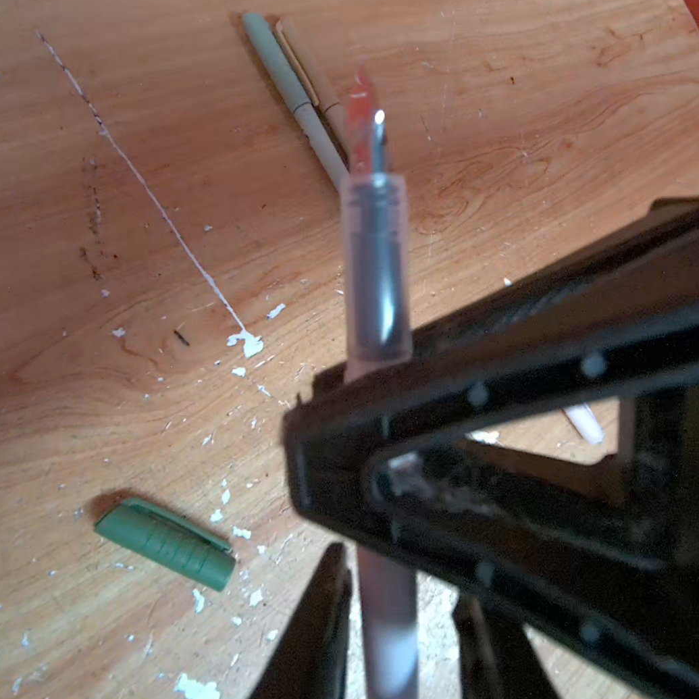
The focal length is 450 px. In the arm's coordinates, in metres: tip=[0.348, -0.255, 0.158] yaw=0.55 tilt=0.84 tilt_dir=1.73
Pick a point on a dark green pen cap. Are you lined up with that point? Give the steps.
Dark green pen cap: pixel (165, 544)
Spot straight below the gripper: (393, 566)
Gap right in the image ≈ -0.047 m
Gap up in the image ≈ -0.012 m, ignoring height (the point only appears above the landing spot because of the viewpoint)
Image right, in the arm's axes = (cos(yaw), sin(yaw)) = (cos(0.55), sin(0.55)) = (0.853, 0.523)
Image up, in the arm's axes = (-sin(yaw), cos(yaw)) = (-0.523, 0.853)
Move = gap right · image right + gap up · image up = -0.047 · (0.853, 0.523) + (-0.012) · (-0.523, 0.853) = (-0.034, -0.035) m
Goal = tip + move = (0.348, -0.255) + (-0.034, -0.035) = (0.314, -0.290) m
Distance to move = √((-0.034)² + (-0.035)²) = 0.049 m
Lined up (within 0.02 m)? 0.049 ≥ 0.02, so no
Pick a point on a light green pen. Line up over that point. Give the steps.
Light green pen: pixel (279, 57)
Spot straight below the gripper: (393, 566)
Gap right in the image ≈ -0.016 m
Gap up in the image ≈ 0.224 m
Image right, in the arm's axes = (cos(yaw), sin(yaw)) = (cos(0.55), sin(0.55)) = (0.853, 0.523)
Image up, in the arm's axes = (-sin(yaw), cos(yaw)) = (-0.523, 0.853)
Move = gap right · image right + gap up · image up = -0.016 · (0.853, 0.523) + 0.224 · (-0.523, 0.853) = (-0.131, 0.183) m
Goal = tip + move = (0.348, -0.255) + (-0.131, 0.183) = (0.217, -0.072) m
Distance to move = √((-0.131)² + 0.183²) = 0.225 m
Lined up before the move (within 0.02 m)? 0.225 ≥ 0.02, so no
